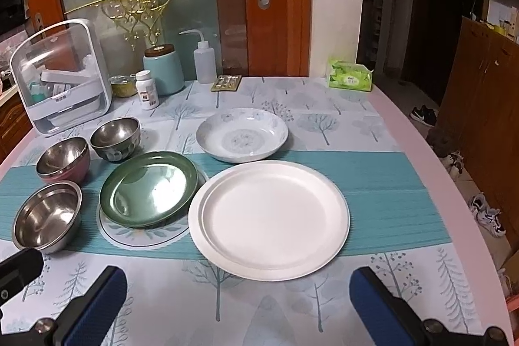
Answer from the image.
The green tissue pack, the white plate near column 269, row 220: which is bigger in real life?
Answer:
the white plate
From the green tissue pack, which vertical direction in the image leads to the white plate near column 269, row 220? Say up or down.
Answer:
down
Right or left: which way would the green tissue pack need to move to be horizontally centred in the frame?
Answer:
left
Does sliding the white plate near column 269, row 220 across to the green tissue pack bring it closer to the camera or take it farther from the camera?
Answer:
farther
